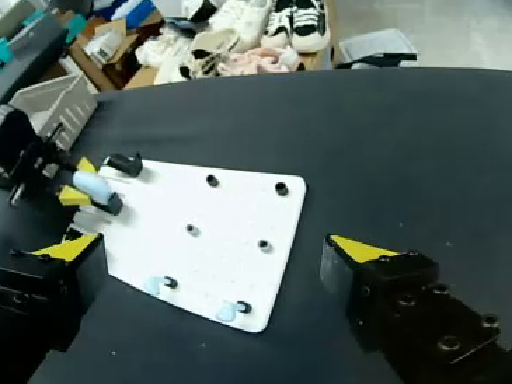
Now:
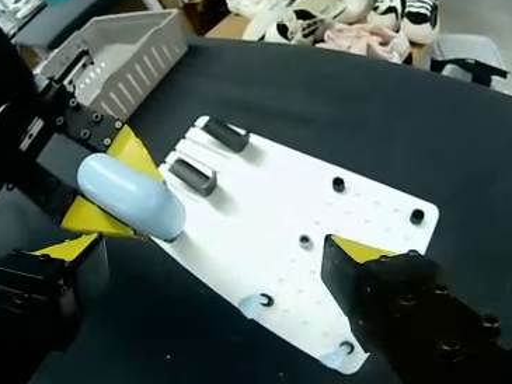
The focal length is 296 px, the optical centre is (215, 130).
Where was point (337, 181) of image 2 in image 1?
[210, 178]
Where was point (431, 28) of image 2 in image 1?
[320, 36]
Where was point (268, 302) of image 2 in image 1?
[171, 283]
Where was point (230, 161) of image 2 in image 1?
[130, 185]
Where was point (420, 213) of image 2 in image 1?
[282, 185]
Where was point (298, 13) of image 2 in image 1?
[195, 53]
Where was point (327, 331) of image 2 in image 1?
[226, 298]
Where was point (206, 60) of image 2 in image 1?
[112, 110]
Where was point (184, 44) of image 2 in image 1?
[94, 101]
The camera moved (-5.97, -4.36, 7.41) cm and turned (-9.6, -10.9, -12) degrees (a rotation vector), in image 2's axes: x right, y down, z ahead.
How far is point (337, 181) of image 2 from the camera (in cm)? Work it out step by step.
In image 1: (210, 178)
Lens distortion: too large to triangulate
Depth by eye ≈ 25.1 cm
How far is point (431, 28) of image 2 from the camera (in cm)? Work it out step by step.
In image 1: (320, 36)
Lens distortion: too large to triangulate
Depth by eye ≈ 58.5 cm
